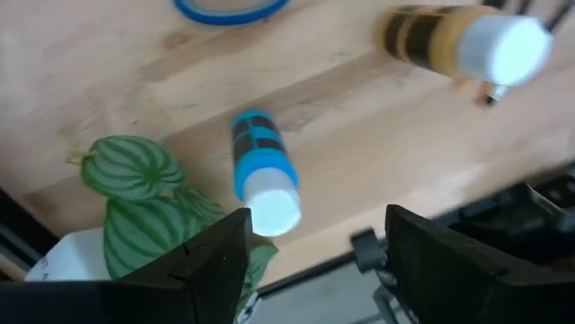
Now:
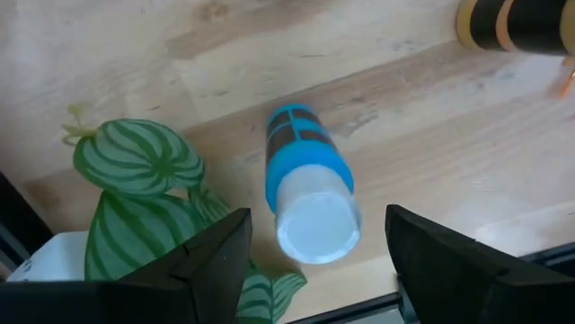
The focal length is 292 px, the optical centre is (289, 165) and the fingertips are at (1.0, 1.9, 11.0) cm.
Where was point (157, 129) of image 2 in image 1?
[142, 143]
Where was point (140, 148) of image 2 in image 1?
[132, 162]
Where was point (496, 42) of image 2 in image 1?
[400, 58]
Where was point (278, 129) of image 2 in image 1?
[240, 136]
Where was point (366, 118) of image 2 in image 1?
[312, 116]
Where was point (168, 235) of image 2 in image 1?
[163, 226]
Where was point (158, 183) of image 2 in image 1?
[151, 188]
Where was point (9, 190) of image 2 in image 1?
[9, 202]
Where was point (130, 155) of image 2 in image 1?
[125, 168]
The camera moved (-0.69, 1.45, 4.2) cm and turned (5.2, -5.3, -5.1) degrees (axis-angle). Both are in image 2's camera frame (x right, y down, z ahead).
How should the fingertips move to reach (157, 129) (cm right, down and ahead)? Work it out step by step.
Same point in image 1: (142, 143)
Lens distortion: small
With the camera's turn undone = (142, 143) rotated by (-5.2, 5.3, 5.1) degrees = (176, 159)
Shift in y = 159 - 129 = 30 px
Pixels from centre = 159 - 165 = -6 px
Depth = (focal length * move down - pixels from centre * move ahead) / shift = (292 * 1.45 - (-6) * 4.2) / 30 = (423.4 - (-25.2)) / 30 = 448.6 / 30 = 15.0 cm
Right of the camera = (x - centre x) * depth / focal length = (157 - 289) * 15.0 / 292 = -6.8 cm
Down from the camera = (y - centre y) * depth / focal length = (129 - 165) * 15.0 / 292 = -1.8 cm
Offset = (right, down, depth) - fingertips = (-6.8, -1.8, 15.0) - (1.0, 1.9, 11.0) = (-7.8, -3.7, 4.0) cm
Is that point where the fingertips would close? no
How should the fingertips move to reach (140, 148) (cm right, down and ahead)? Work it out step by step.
Same point in image 1: (132, 162)
Lens distortion: small
With the camera's turn undone = (132, 162) rotated by (-5.2, 5.3, 5.1) degrees = (165, 176)
Shift in y = 176 - 148 = 28 px
Pixels from centre = 176 - 165 = 11 px
Depth = (focal length * move down - pixels from centre * move ahead) / shift = (292 * 1.45 - 11 * 4.2) / 28 = (423.4 - 46.2) / 28 = 377.2 / 28 = 13.5 cm
Right of the camera = (x - centre x) * depth / focal length = (140 - 289) * 13.5 / 292 = -6.9 cm
Down from the camera = (y - centre y) * depth / focal length = (148 - 165) * 13.5 / 292 = -0.8 cm
Offset = (right, down, depth) - fingertips = (-6.9, -0.8, 13.5) - (1.0, 1.9, 11.0) = (-7.9, -2.7, 2.5) cm
Is that point where the fingertips would close? no
